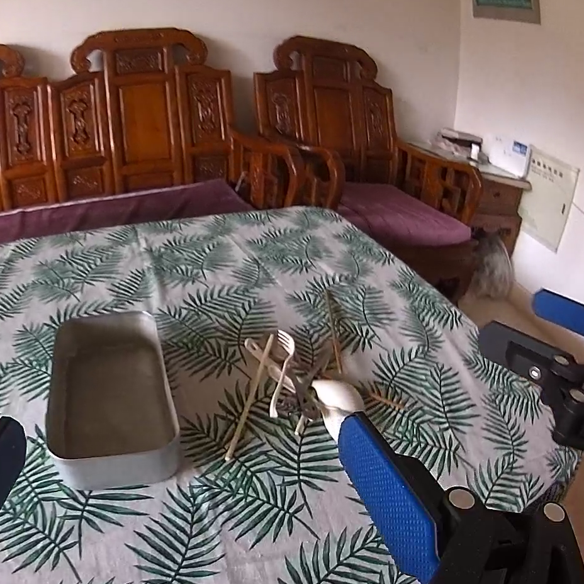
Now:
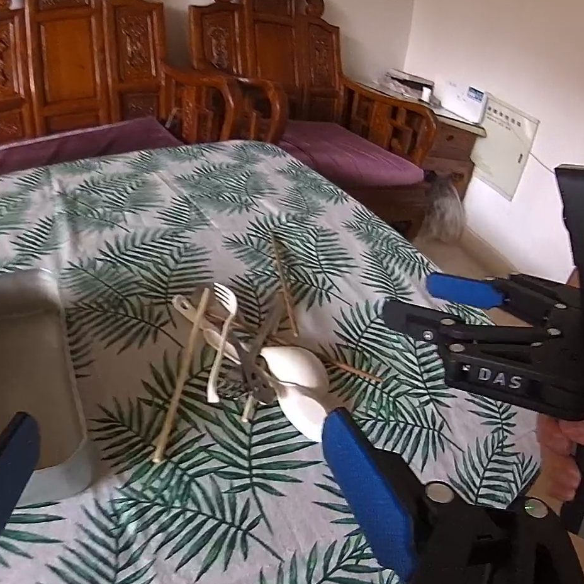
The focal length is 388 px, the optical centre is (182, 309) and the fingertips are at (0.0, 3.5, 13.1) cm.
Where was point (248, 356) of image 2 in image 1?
[302, 387]
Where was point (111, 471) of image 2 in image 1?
[192, 465]
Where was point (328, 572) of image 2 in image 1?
[354, 551]
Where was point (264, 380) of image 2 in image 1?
[313, 404]
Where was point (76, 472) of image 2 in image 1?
[166, 464]
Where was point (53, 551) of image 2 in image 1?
[140, 521]
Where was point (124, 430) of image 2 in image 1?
[203, 437]
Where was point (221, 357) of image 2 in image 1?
[280, 387]
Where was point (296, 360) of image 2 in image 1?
[339, 391]
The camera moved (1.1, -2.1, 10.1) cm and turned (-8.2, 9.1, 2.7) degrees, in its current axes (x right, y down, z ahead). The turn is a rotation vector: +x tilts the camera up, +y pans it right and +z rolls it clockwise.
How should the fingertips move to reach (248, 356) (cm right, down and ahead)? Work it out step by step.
Match in image 1: (302, 387)
Lens distortion: too large to triangulate
Depth by eye ≈ 34.0 cm
Right of the camera = (x - centre x) * depth / focal length = (248 - 182) * 34.0 / 388 = 5.8 cm
Down from the camera = (y - centre y) * depth / focal length = (356 - 309) * 34.0 / 388 = 4.1 cm
From the fingertips = (right, down, depth) - fingertips = (5.8, 4.1, 34.0) - (0.0, 3.5, 13.1) = (5.8, 0.6, 20.9) cm
If I closed now, would that point be between the fingertips? no
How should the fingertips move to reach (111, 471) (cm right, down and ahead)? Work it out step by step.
Match in image 1: (192, 465)
Lens distortion: large, but it has little effect on this depth
Without the rotation = (192, 465) rotated by (8.2, -9.1, -2.7) degrees = (137, 405)
Parallax in y = 405 - 471 = -66 px
Pixels from centre = 405 - 309 = 96 px
Depth = (focal length * move down - pixels from centre * move ahead) / parallax = (388 * (-2.1) - 96 * 10.1) / (-66) = (-814.8 - 969.6) / (-66) = -1784.4 / (-66) = 27.0 cm
Right of the camera ≈ -5.3 cm
Down from the camera ≈ 12.1 cm
From the fingertips = (right, down, depth) - fingertips = (-5.3, 12.1, 27.0) - (0.0, 3.5, 13.1) = (-5.3, 8.6, 13.9) cm
If I closed now, would that point be between the fingertips? no
